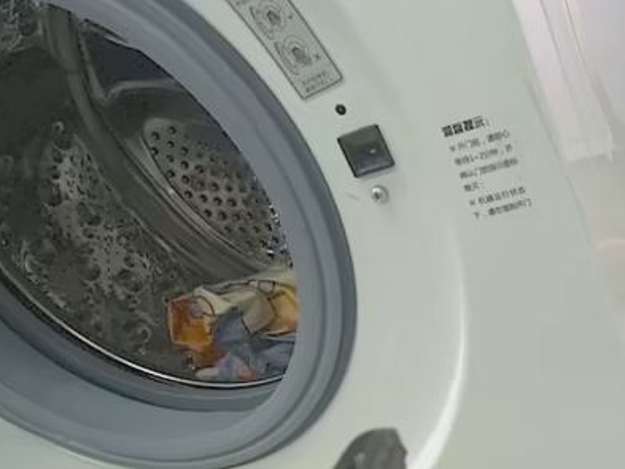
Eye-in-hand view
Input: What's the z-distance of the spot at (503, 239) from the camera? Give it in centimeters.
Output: 38.5 centimeters
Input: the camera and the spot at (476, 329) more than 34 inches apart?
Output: No
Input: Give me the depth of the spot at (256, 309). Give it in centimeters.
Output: 65.9 centimeters
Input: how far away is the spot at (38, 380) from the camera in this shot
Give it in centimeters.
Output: 61.8 centimeters
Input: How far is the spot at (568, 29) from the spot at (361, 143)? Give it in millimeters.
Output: 124 millimeters
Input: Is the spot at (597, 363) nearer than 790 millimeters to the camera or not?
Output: Yes
